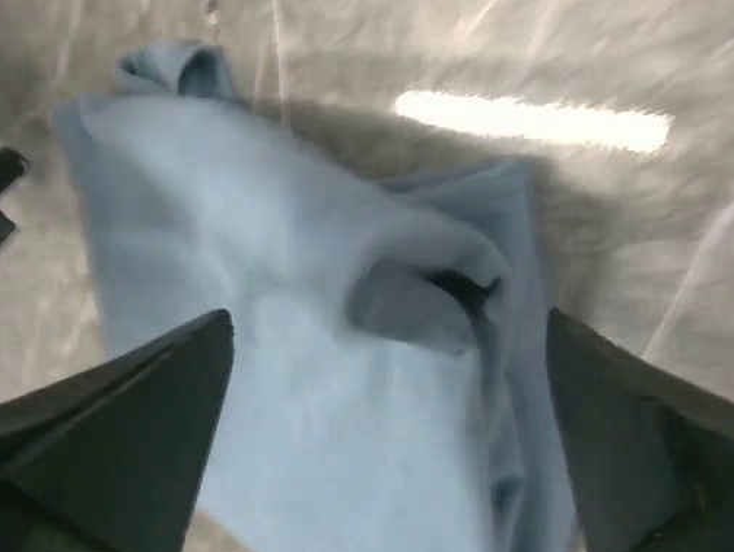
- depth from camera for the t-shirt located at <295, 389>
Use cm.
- 25.2 centimeters.
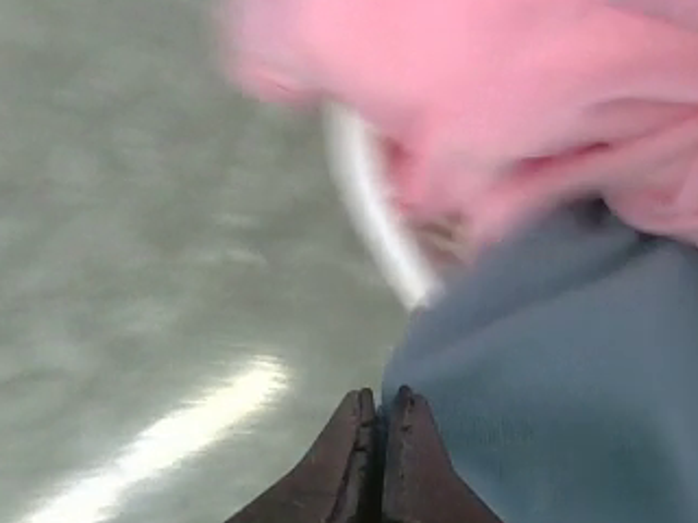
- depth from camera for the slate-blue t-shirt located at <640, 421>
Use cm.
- 16.9 centimeters.
